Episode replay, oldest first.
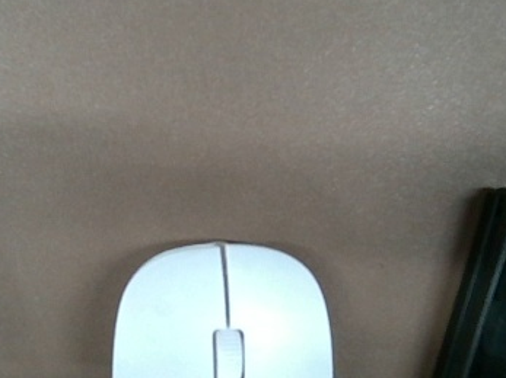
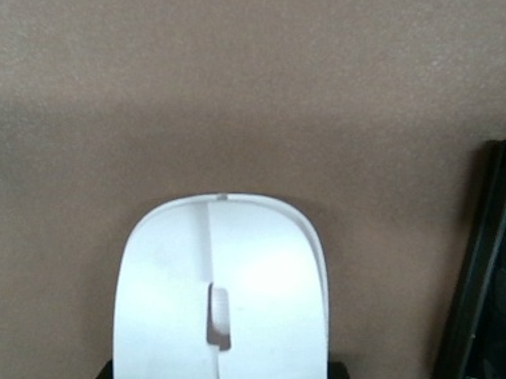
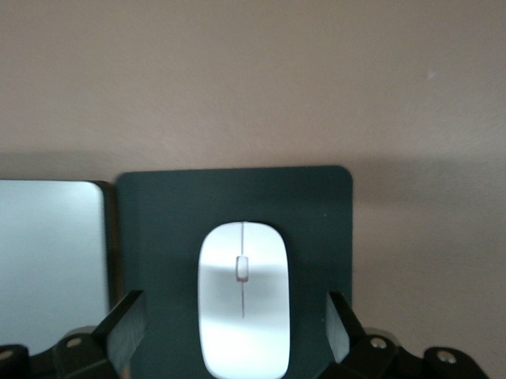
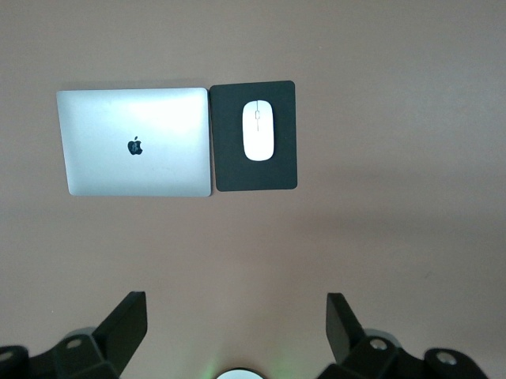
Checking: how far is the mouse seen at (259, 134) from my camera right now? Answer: 0.584 metres
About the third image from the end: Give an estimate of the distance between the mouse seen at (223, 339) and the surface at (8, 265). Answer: 0.067 metres
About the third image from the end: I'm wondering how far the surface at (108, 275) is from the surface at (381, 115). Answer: 0.090 metres
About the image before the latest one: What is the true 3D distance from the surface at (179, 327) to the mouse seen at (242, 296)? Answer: 0.061 metres
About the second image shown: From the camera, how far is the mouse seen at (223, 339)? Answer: 0.132 metres
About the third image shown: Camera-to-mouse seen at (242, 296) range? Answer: 0.195 metres
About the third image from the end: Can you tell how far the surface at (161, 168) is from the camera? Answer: 0.145 metres
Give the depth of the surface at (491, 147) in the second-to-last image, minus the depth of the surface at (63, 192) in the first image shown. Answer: 0.046 metres
